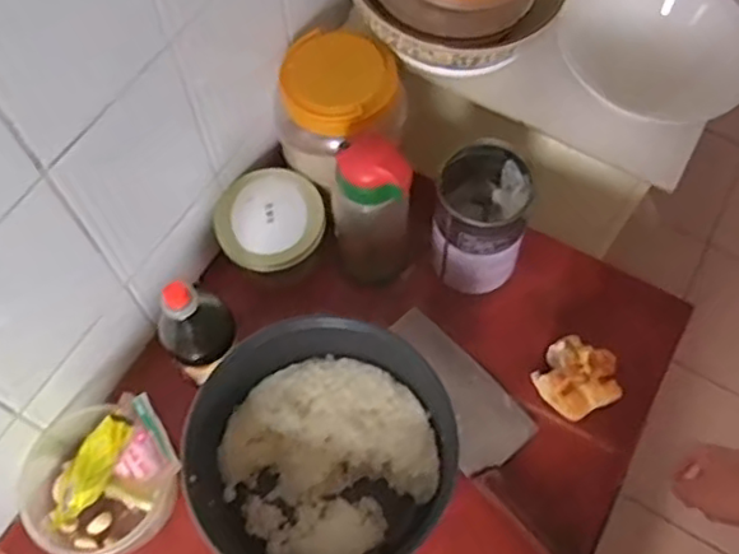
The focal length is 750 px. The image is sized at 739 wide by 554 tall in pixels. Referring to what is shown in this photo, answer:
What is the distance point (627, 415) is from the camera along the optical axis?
0.778 meters

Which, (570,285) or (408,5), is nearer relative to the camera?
(408,5)

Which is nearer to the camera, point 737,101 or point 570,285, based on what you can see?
point 737,101

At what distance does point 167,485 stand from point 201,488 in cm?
9.3

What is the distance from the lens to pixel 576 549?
706mm

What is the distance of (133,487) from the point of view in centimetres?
70.5

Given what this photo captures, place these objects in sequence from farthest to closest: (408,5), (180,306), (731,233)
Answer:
(731,233) → (408,5) → (180,306)

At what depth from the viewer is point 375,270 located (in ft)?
2.711

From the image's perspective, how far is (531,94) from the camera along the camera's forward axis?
754 mm

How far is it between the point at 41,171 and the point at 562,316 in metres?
0.555

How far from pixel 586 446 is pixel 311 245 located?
347 millimetres

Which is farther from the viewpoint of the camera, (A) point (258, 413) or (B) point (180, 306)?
(A) point (258, 413)

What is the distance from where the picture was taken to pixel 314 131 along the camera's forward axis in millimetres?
748

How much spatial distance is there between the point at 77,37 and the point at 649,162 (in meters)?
0.540

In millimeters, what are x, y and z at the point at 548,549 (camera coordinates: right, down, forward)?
(167, 254, 704)

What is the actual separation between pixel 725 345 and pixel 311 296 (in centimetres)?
95.0

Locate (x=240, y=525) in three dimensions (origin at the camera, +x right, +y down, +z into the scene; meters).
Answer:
(-0.124, 0.238, 0.723)

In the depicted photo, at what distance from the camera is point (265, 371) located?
72.0cm

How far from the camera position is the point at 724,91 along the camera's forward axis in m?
0.729

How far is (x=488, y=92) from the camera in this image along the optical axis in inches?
30.07

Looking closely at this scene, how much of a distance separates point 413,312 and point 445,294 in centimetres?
4.9

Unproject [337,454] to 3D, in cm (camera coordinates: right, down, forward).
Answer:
(-3.1, 16.9, 72.1)

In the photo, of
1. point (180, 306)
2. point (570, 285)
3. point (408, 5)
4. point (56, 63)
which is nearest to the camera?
point (56, 63)
